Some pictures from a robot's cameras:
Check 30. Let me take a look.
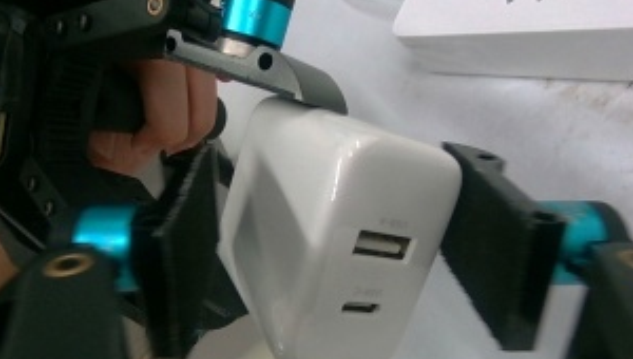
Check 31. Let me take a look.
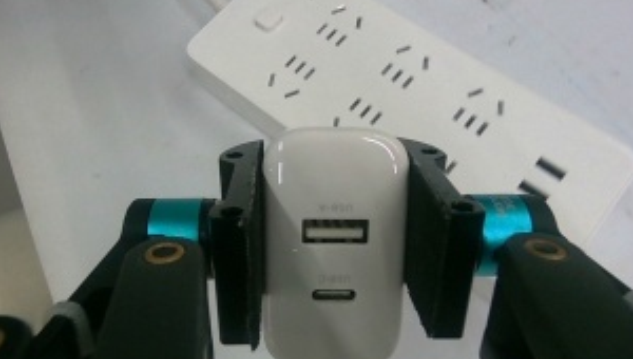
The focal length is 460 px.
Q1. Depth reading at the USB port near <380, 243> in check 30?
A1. Seen from the camera, the USB port near <380, 243> in check 30 lies at a depth of 9.2 centimeters.

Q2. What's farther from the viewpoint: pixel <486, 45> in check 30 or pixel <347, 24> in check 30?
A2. Of pixel <486, 45> in check 30 and pixel <347, 24> in check 30, the one with the larger depth is pixel <347, 24> in check 30.

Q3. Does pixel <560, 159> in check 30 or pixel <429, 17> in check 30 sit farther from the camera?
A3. Between pixel <429, 17> in check 30 and pixel <560, 159> in check 30, the one that lies farther from the camera is pixel <429, 17> in check 30.

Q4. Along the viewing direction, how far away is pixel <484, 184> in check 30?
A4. From where the picture was taken, pixel <484, 184> in check 30 is about 8.4 centimeters away.

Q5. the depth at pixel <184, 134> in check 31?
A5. The range from the camera to pixel <184, 134> in check 31 is 26.2 centimeters.

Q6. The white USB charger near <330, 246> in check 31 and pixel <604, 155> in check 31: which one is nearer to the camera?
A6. In the depth comparison of the white USB charger near <330, 246> in check 31 and pixel <604, 155> in check 31, the closer one is the white USB charger near <330, 246> in check 31.

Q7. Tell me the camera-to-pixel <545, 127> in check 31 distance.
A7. The z-distance from the camera to pixel <545, 127> in check 31 is 21.6 centimeters.

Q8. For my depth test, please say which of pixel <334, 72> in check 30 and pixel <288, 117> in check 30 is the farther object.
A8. Between pixel <334, 72> in check 30 and pixel <288, 117> in check 30, the greater distance from the camera belongs to pixel <334, 72> in check 30.

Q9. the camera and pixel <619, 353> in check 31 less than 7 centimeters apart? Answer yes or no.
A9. Yes

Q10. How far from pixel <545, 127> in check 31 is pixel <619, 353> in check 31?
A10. Measured in 3D, the distance from pixel <619, 353> in check 31 to pixel <545, 127> in check 31 is 18.1 centimeters.

